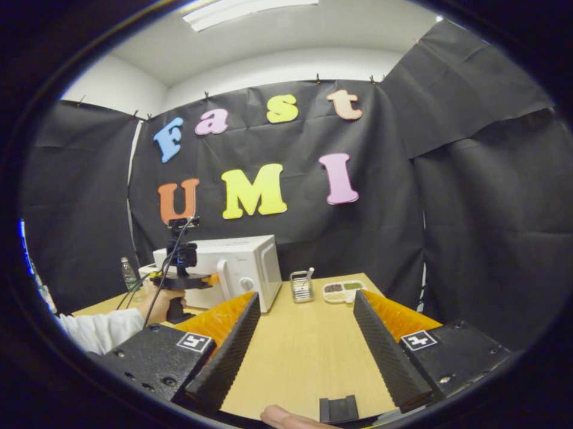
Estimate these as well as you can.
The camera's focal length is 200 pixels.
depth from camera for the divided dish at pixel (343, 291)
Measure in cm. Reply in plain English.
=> It's 63.3 centimetres away.
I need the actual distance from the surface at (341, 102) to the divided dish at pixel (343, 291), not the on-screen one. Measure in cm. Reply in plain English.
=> Somewhere around 119.9 centimetres.
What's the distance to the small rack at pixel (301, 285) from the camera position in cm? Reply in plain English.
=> Roughly 68.0 centimetres from the viewpoint.
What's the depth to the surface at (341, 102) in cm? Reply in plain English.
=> Depth: 98.6 centimetres.
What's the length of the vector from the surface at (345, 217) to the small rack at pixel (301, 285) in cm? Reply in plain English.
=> Looks like 47.4 centimetres.
